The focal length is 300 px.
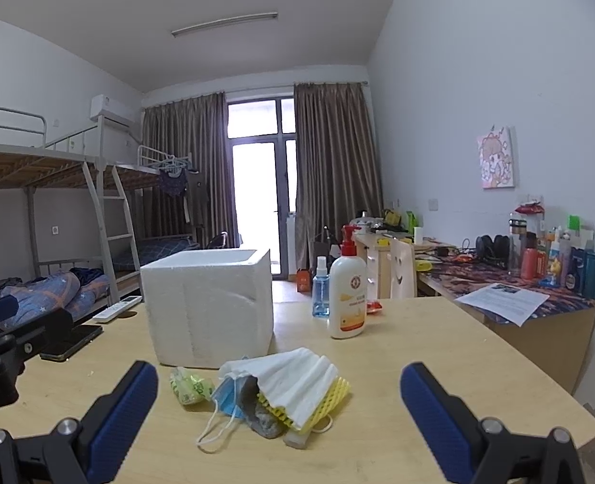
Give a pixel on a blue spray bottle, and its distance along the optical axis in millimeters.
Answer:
(319, 288), 614 millimeters

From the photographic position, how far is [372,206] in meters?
3.77

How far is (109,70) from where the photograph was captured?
2.84m

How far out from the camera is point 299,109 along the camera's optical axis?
372.5 cm

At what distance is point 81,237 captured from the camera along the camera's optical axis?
8.569 ft

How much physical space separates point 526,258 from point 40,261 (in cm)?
346.5

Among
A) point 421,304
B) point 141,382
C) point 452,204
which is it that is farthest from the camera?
point 452,204

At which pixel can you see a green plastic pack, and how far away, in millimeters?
[189, 387], 298 millimeters

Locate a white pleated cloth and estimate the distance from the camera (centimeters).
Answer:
(302,384), 28.0 centimeters

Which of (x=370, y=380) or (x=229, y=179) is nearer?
(x=370, y=380)

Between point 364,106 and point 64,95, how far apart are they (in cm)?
374.8

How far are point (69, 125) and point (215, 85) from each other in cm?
215.2

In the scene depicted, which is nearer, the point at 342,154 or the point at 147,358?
the point at 147,358

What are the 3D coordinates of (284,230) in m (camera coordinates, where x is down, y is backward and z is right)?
(-0.165, -4.043, -0.180)

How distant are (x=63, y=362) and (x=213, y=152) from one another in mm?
3811

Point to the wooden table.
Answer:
[373, 456]

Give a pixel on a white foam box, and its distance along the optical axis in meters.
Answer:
[208,305], 0.384 meters

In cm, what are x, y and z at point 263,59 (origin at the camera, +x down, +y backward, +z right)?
(-252.3, -344.7, -40.9)

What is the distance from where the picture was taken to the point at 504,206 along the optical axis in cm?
119.1

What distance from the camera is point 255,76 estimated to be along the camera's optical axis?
3742mm

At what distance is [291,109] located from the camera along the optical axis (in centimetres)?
390.1

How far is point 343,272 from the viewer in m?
0.49

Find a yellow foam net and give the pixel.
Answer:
(333, 396)
